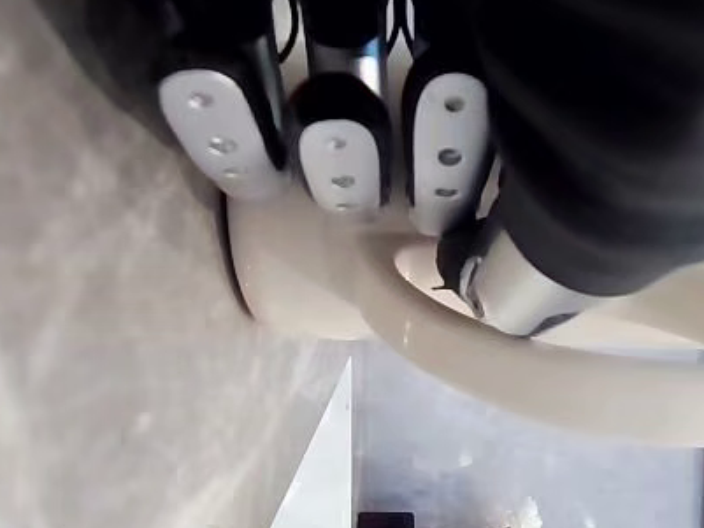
- How far does the camera sit from the spot at pixel (9,197)?
Options: 3 inches | 6 inches
- 3 inches
- How far does the camera sit from the spot at pixel (574,265)?
Options: 7 inches | 3 inches
- 3 inches
- How far does the camera sit from the spot at pixel (280,456)?
Options: 2 inches | 4 inches | 16 inches | 8 inches
- 8 inches
- How far does the camera sit from the spot at pixel (543,358)?
Options: 3 inches | 2 inches | 4 inches
- 4 inches
- How far does the camera sit from the spot at pixel (93,432)?
Options: 14 inches | 7 inches | 4 inches
- 4 inches
- How far does the camera sit from the spot at pixel (208,371)?
Options: 5 inches | 3 inches | 4 inches
- 5 inches
